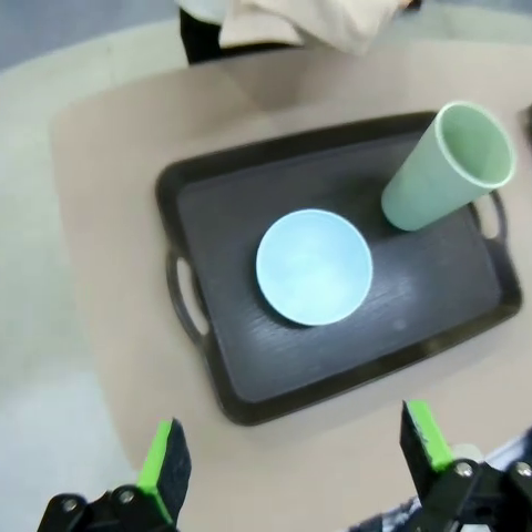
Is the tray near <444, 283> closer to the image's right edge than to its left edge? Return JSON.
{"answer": "yes"}
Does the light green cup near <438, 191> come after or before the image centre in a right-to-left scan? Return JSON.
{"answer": "before"}
